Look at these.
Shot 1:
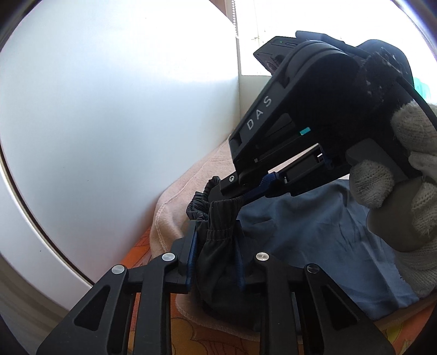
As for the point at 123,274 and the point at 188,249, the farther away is the point at 188,249.
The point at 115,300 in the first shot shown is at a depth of 1.7 inches.
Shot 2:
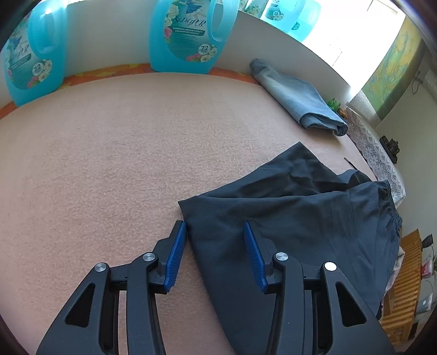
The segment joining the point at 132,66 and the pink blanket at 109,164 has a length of 11.0 inches.
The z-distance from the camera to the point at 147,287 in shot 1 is 2.1 inches.
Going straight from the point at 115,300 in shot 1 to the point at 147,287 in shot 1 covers 0.6 inches.
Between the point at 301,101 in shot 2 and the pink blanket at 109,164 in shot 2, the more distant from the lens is the point at 301,101 in shot 2.
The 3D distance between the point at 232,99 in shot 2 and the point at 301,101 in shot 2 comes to 8.0 inches.
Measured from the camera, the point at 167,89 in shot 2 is 9.3 inches away.
